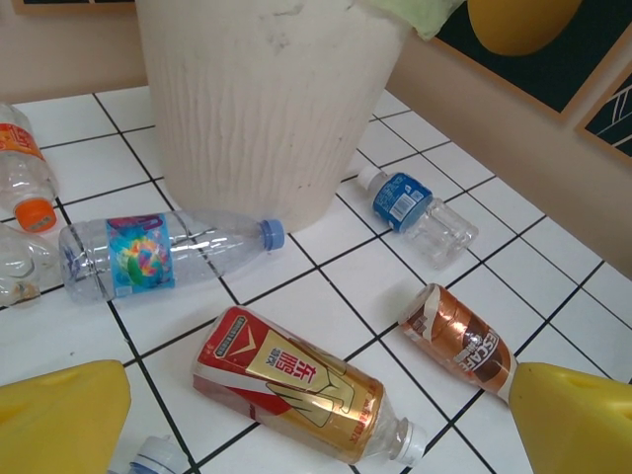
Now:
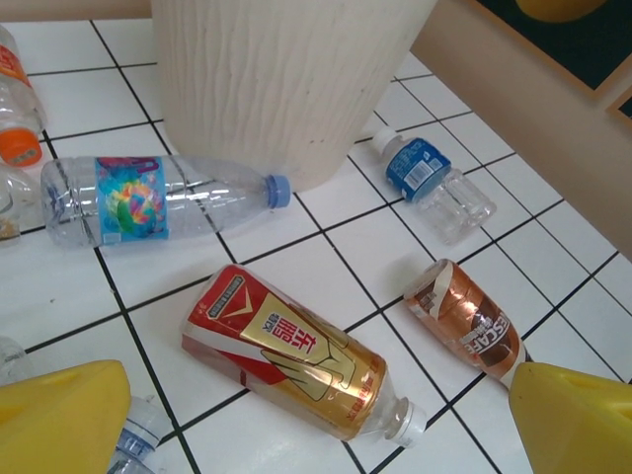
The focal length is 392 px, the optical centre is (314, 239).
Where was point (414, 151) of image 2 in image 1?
[396, 185]
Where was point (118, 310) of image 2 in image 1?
[132, 357]
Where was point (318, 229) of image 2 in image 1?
[313, 266]
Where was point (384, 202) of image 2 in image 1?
[374, 235]
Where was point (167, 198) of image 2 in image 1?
[172, 250]
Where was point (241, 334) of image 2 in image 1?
[246, 369]
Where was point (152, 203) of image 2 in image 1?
[159, 257]
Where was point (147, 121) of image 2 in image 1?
[149, 180]
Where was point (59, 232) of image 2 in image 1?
[76, 289]
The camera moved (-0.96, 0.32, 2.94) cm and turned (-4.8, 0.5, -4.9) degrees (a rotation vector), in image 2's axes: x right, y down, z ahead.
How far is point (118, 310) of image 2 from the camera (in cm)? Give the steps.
Same point in image 1: (132, 357)
Lens distortion: small
Corrected for the turn = (132, 357) rotated by (4.8, -0.5, 4.9) degrees = (124, 307)
Parallax in x = 124 - 118 = 6 px, too small to triangulate
Depth by eye: about 30.3 cm
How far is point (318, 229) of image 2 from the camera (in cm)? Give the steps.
Same point in image 1: (313, 266)
Lens distortion: small
Corrected for the turn = (313, 266) rotated by (4.8, -0.5, 4.9) degrees = (309, 233)
Parallax in x = 309 - 318 = -9 px, too small to triangulate
Depth by eye: about 40.7 cm
